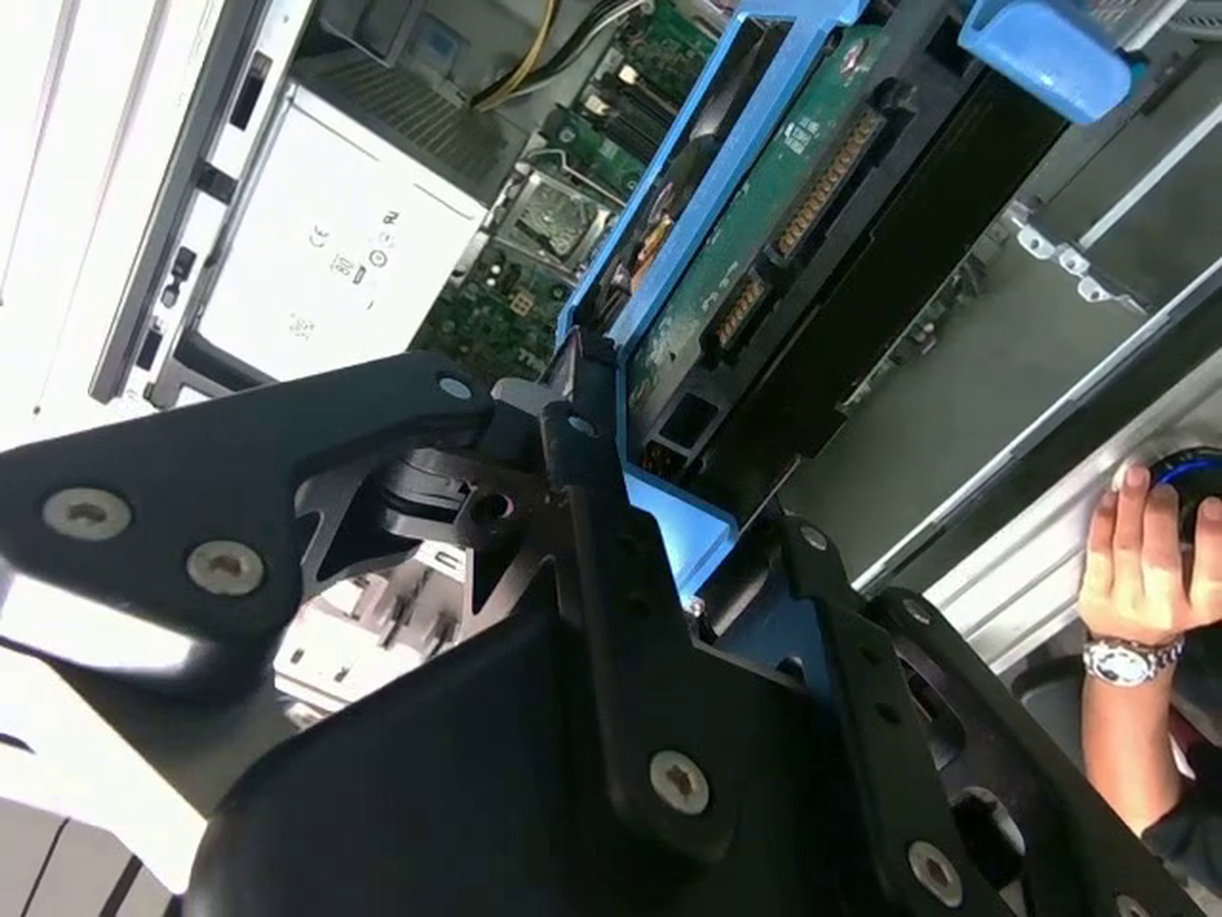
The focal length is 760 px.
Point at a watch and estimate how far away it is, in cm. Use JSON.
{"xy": [1127, 663], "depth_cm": 57.1}
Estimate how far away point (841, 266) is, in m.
0.114
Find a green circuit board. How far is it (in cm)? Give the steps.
Position in the image: (787, 163)
Edges: (648, 398), (881, 35)
Apparent span = √((881 − 648)² + (398 − 35)²) = 431 px
Actual span ≈ 6.6 cm
Depth = focal length × actual span / apparent span = 760 × 6.6 / 431 = 11.6 cm
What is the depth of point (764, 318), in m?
0.120
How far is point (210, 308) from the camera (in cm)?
30.3
